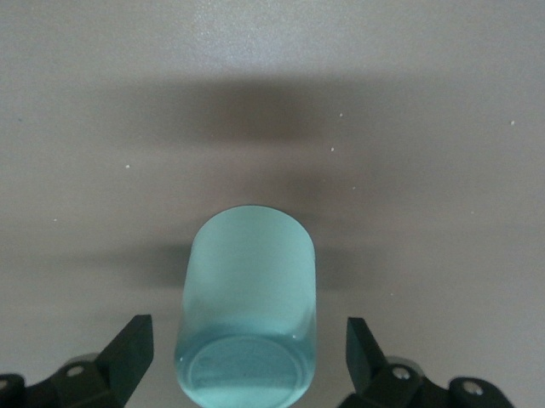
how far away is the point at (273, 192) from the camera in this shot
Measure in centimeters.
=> Estimated at 18.6 centimeters.
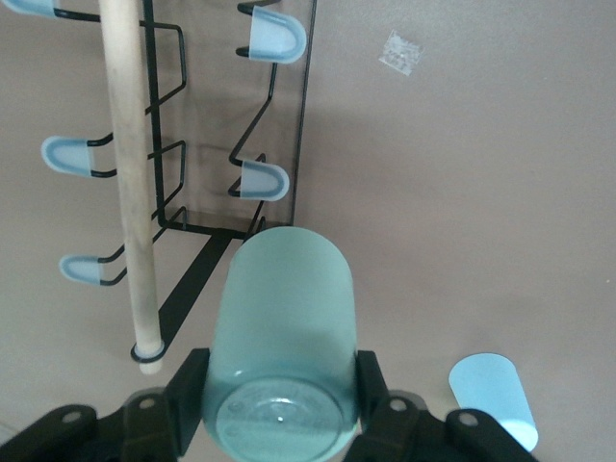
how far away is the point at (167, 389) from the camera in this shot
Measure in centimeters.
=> Estimated at 12.3 centimeters.
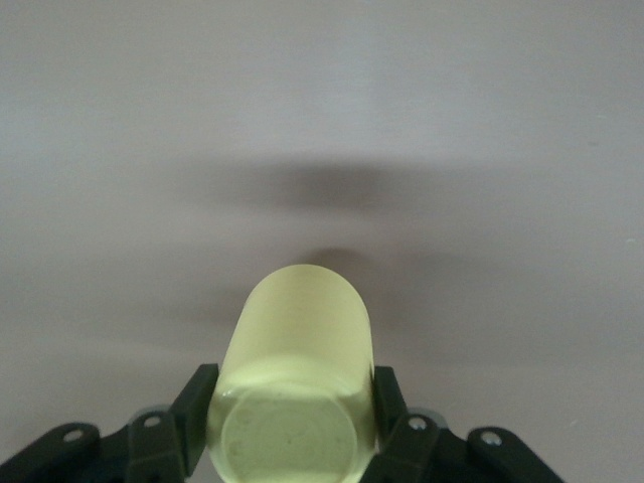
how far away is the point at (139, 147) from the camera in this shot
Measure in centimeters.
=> Estimated at 26.4 centimeters.
